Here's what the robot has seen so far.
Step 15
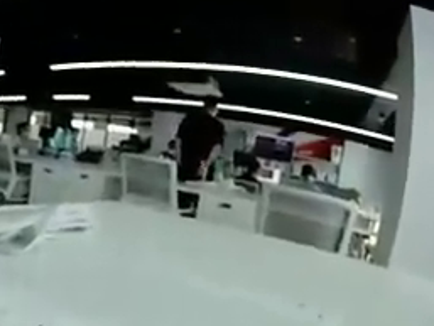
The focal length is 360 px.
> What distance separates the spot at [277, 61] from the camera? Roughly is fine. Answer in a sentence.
The distance between the lens and the spot at [277, 61] is 4.5 m.
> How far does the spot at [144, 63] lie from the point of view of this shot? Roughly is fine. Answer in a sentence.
The distance from the camera to the spot at [144, 63] is 4.8 m.
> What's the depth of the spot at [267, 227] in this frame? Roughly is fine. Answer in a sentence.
In this image, the depth of the spot at [267, 227] is roughly 1.6 m.
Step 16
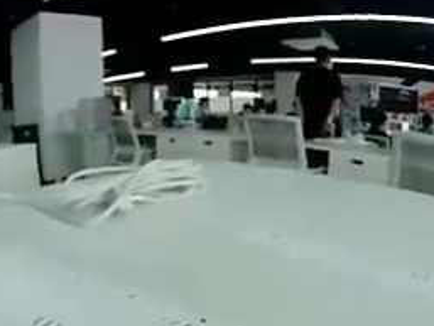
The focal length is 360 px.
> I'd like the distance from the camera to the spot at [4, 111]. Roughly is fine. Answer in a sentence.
The photo places the spot at [4, 111] at a depth of 4.6 m.
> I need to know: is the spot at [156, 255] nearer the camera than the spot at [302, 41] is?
yes
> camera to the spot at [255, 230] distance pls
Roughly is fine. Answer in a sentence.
The photo places the spot at [255, 230] at a depth of 0.4 m.
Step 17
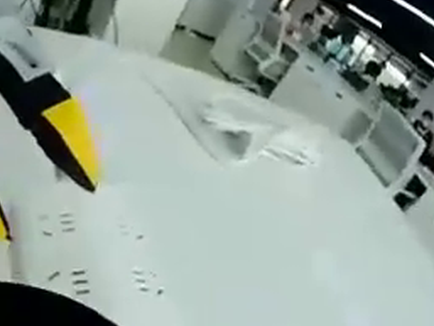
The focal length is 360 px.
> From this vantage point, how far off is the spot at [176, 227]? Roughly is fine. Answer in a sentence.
The scene depth at the spot at [176, 227] is 0.3 m.
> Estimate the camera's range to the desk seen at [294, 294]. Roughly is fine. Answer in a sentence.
The camera sees the desk seen at [294, 294] at a depth of 0.3 m.
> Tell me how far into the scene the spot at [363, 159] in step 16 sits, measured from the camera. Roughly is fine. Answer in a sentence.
The z-distance from the camera to the spot at [363, 159] in step 16 is 2.1 m.
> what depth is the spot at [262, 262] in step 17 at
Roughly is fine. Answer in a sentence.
In camera coordinates, the spot at [262, 262] in step 17 has a depth of 0.4 m.
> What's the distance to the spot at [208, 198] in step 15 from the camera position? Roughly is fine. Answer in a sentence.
The spot at [208, 198] in step 15 is at a depth of 2.4 m.
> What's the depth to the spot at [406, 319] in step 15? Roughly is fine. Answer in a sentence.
The spot at [406, 319] in step 15 lies at roughly 0.5 m from the camera.
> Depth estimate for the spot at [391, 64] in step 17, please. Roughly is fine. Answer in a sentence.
Relative to the camera, the spot at [391, 64] in step 17 sits at a depth of 4.6 m.
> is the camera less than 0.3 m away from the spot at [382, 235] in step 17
no
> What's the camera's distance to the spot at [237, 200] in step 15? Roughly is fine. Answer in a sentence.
The photo places the spot at [237, 200] in step 15 at a depth of 2.4 m.
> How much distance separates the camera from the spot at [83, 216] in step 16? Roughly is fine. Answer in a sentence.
The distance from the camera to the spot at [83, 216] in step 16 comes out to 0.4 m.
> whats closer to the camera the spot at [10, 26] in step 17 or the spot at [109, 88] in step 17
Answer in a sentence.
In the depth comparison of the spot at [10, 26] in step 17 and the spot at [109, 88] in step 17, the closer one is the spot at [10, 26] in step 17.
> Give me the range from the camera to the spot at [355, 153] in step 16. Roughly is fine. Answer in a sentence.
The spot at [355, 153] in step 16 appears at a camera distance of 2.2 m.
